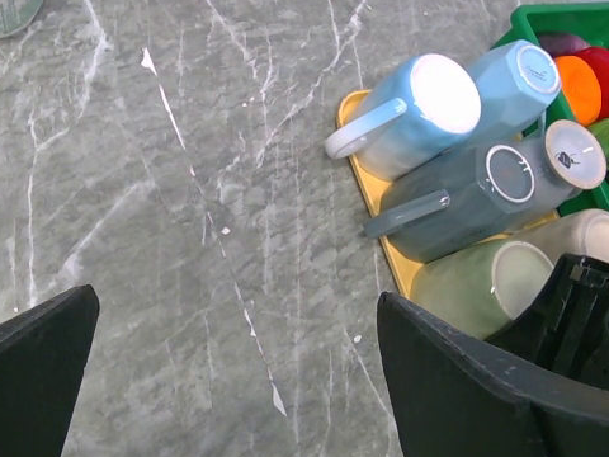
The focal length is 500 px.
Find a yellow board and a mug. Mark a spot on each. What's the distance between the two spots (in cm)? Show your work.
Yellow board: pixel (404, 269), depth ≈ 44.9 cm
Mug: pixel (424, 108), depth ≈ 38.9 cm
Offset in the image plane ≈ 13.0 cm
Depth offset = 44.9 - 38.9 = 6.0 cm
Total distance = √(offset in the image plane² + depth offset²) = √(13.0² + 6.0²) = 14.3 cm
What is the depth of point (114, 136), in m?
0.396
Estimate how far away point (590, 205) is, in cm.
49.7
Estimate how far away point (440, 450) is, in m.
0.098
